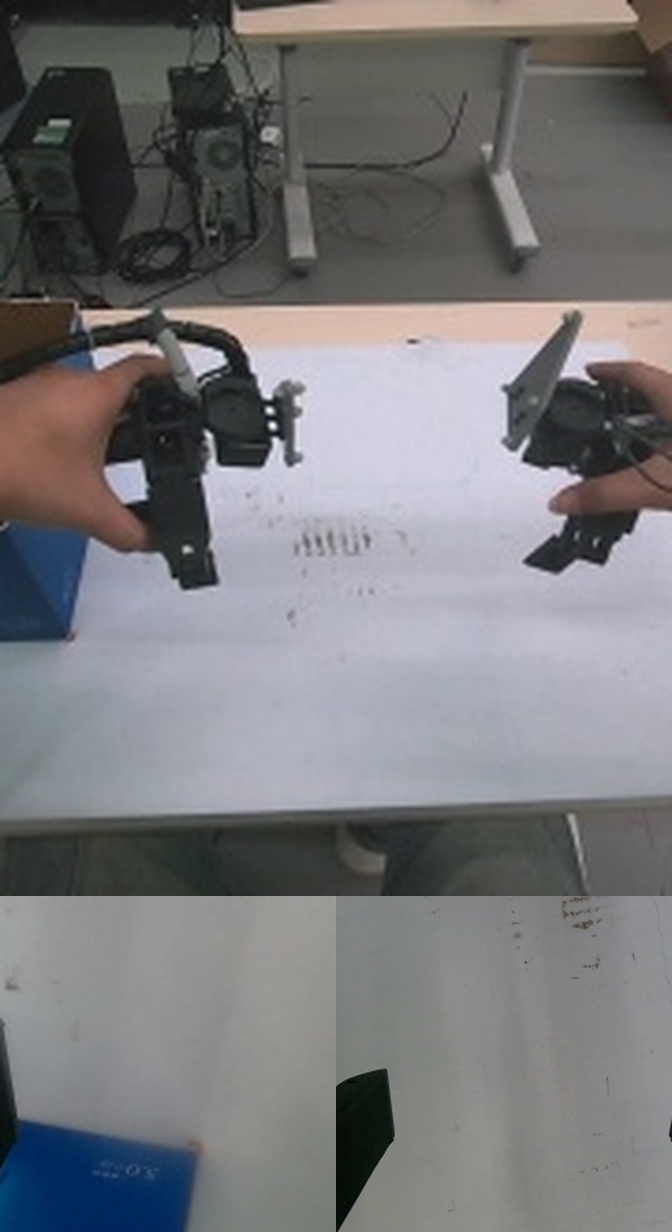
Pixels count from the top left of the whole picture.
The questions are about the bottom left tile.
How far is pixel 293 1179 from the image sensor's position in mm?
310

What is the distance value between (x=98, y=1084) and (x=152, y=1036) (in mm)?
43

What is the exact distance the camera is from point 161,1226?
25.6 centimetres

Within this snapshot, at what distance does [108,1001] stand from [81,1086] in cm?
5.4

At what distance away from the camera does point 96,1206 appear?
265 mm

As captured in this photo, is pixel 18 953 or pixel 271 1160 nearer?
pixel 18 953

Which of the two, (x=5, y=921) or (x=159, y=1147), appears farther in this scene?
(x=159, y=1147)

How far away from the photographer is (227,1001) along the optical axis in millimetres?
274

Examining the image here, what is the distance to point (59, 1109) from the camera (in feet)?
1.03

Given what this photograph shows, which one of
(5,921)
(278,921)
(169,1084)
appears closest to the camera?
(278,921)

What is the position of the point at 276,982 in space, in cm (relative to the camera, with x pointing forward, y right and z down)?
(26.6, 5.6, -4.2)

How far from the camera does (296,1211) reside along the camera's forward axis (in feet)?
1.04

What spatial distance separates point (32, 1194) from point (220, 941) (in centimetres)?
15.4

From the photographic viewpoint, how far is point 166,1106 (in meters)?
0.30

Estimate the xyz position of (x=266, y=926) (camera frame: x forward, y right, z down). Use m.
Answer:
(0.256, 0.049, -0.068)

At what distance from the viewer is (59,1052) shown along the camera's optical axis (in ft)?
0.98

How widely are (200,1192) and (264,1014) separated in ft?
0.39

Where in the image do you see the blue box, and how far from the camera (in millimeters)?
(64, 1213), 258 millimeters
